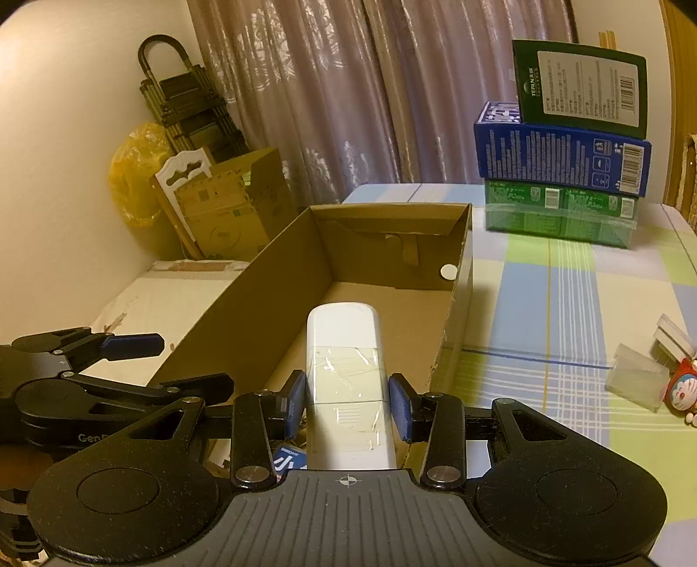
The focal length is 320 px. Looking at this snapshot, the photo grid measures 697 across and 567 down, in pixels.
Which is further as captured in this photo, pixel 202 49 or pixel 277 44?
pixel 202 49

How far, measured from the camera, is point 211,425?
0.278 feet

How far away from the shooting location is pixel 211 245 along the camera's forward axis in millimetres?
1294

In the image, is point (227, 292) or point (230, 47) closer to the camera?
point (227, 292)

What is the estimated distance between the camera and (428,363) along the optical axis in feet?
1.14

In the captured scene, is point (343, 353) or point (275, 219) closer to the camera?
point (343, 353)

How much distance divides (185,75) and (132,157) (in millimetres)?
718

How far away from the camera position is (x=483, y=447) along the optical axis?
231 millimetres

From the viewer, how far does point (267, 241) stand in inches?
47.12

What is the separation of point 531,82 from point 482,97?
3.421 feet

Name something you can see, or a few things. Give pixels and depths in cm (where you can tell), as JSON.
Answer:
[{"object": "clear plastic case", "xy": [637, 384]}, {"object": "white remote control", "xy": [346, 384], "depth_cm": 13.4}, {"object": "open cardboard box", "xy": [243, 297], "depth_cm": 33.2}, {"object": "table", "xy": [566, 305], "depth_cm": 35.0}]

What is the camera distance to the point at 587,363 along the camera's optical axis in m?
0.28

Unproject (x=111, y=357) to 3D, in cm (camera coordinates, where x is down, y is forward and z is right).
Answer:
(4.2, 19.5, -17.7)

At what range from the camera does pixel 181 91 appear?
1.37m

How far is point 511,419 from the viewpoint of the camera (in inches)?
2.97

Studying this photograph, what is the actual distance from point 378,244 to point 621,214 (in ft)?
1.27

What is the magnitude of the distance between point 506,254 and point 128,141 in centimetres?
158.5

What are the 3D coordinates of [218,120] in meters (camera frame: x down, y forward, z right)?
(-1.070, 1.604, -0.760)
